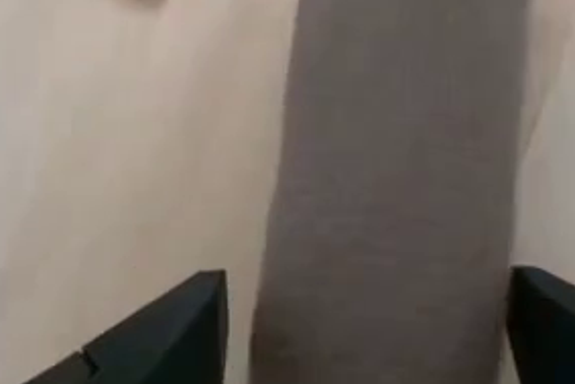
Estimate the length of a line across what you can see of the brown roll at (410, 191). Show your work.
Actual span ~ 4.5 cm
Edges: (277, 175), (515, 205)
Span in the image = sqrt((515 - 277)**2 + (205 - 175)**2) = 240 px
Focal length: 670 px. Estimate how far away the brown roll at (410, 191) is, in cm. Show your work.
Depth = focal length * actual span / span in the image = 670 * 4.5 / 240 = 12.6 cm
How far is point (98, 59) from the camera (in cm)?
16.9
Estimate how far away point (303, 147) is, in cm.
12.3
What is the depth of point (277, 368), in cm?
11.7
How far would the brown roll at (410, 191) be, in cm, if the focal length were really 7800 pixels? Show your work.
Depth = focal length * actual span / span in the image = 7800 * 4.5 / 240 = 146.2 cm
